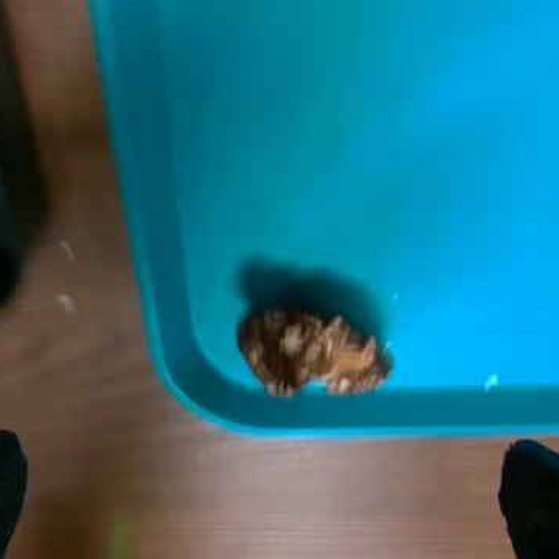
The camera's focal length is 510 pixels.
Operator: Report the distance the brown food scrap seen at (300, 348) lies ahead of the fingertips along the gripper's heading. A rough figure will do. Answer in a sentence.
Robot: The approach depth from the fingertips to the brown food scrap seen at (300, 348) is about 82 mm.
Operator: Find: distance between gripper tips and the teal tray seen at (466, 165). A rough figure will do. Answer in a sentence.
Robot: The Euclidean distance from the gripper fingertips to the teal tray is 129 mm.
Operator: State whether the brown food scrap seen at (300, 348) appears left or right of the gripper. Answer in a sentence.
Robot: In the photo, the brown food scrap seen at (300, 348) is found to the right of the gripper.
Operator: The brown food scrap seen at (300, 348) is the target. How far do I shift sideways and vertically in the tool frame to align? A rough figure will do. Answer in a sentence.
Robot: To center the brown food scrap seen at (300, 348) on the tool axis, the gripper moves 13 mm to the right and 30 mm down.
